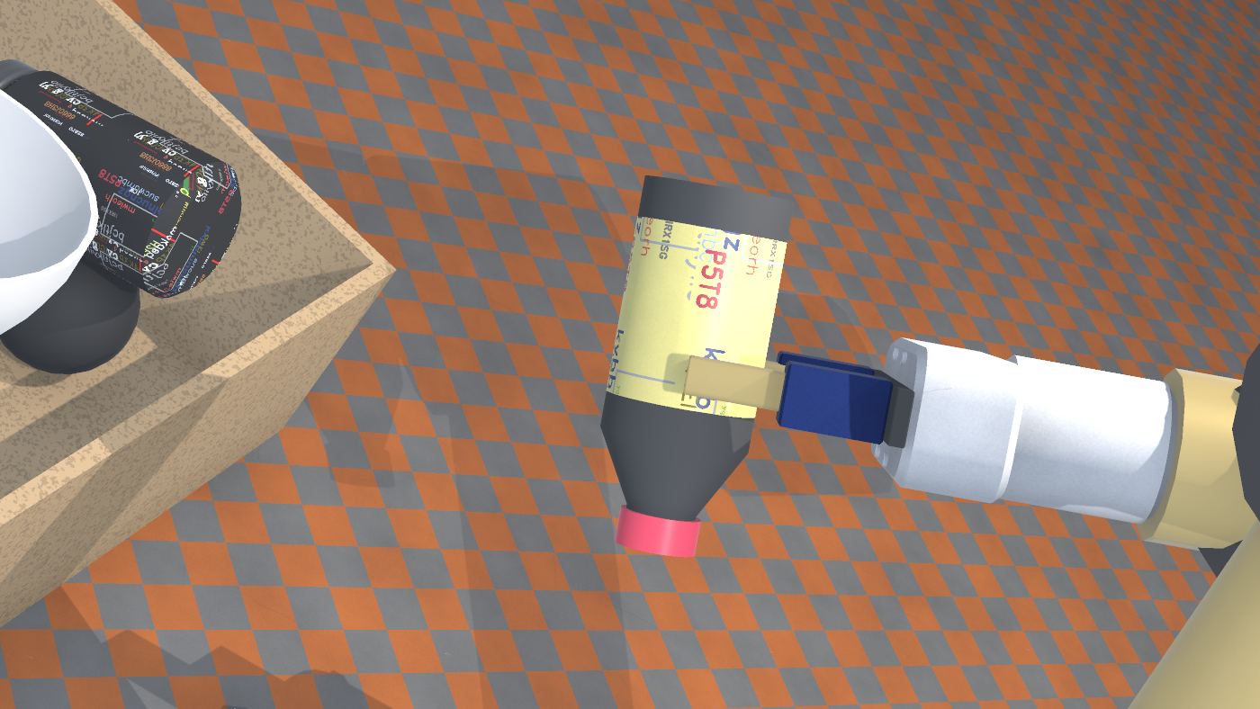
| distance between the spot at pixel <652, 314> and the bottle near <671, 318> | 8mm |
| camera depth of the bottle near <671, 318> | 763mm |
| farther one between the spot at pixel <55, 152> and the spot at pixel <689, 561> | the spot at pixel <689, 561> |
